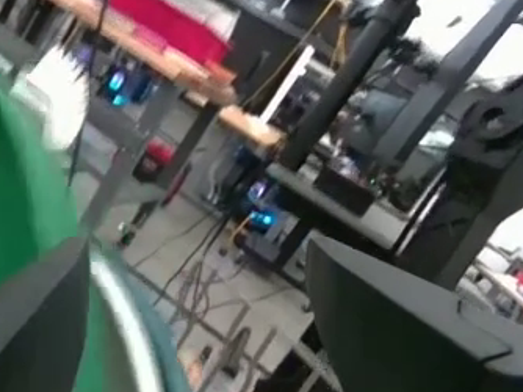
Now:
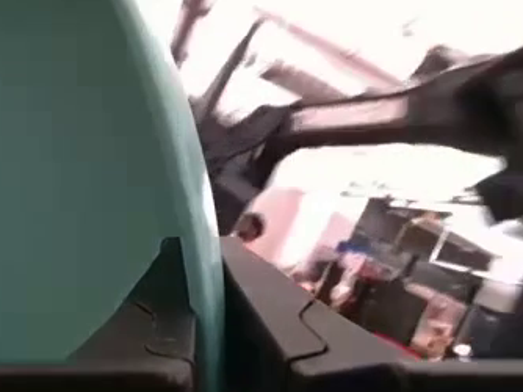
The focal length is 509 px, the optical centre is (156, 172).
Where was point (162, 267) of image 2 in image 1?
on the gripper
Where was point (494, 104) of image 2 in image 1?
out of view
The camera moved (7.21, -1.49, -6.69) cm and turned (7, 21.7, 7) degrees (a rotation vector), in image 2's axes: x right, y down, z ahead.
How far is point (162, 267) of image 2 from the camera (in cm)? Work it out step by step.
In image 1: it moves with the camera, so can't triangulate
Depth by eye ≈ 8.8 cm
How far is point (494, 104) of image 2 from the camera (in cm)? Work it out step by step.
In image 1: out of view, so can't triangulate
Depth by eye ≈ 27.8 cm
